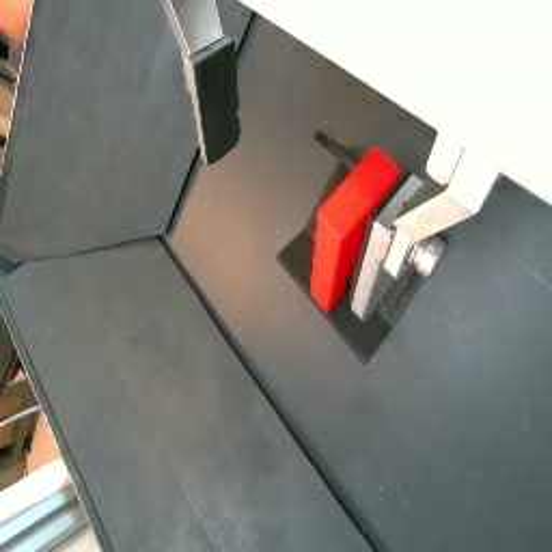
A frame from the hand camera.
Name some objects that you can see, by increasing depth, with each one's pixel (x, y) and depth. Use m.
- red block: [341, 221]; 0.228 m
- black plastic holder: [361, 337]; 0.317 m

